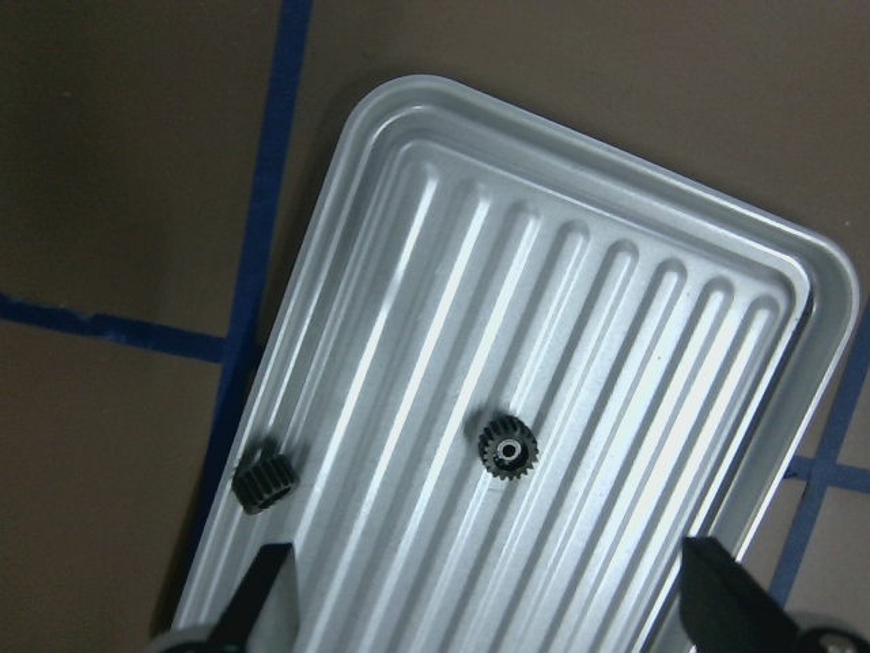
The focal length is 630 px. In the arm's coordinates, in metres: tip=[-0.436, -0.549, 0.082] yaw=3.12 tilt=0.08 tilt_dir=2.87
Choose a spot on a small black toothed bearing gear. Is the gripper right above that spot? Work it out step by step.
Small black toothed bearing gear: pixel (509, 445)
Where the gripper would land: (452, 449)
Gap right in the image ≈ 0.021 m
Gap up in the image ≈ 0.002 m
Image right, in the arm's axes = (cos(yaw), sin(yaw)) = (cos(3.12), sin(3.12)) = (-1.000, 0.022)
Image up, in the arm's axes = (-sin(yaw), cos(yaw)) = (-0.022, -1.000)
Move = gap right × image right + gap up × image up = 0.021 × (-1.000, 0.022) + 0.002 × (-0.022, -1.000) = (-0.021, -0.002) m
Target = tip + move = (-0.436, -0.549) + (-0.021, -0.002) = (-0.457, -0.551) m
Length of the move = √((-0.021)² + (-0.002)²) = 0.021 m
Lined up (within 0.02 m)? 0.021 ≥ 0.02, so no
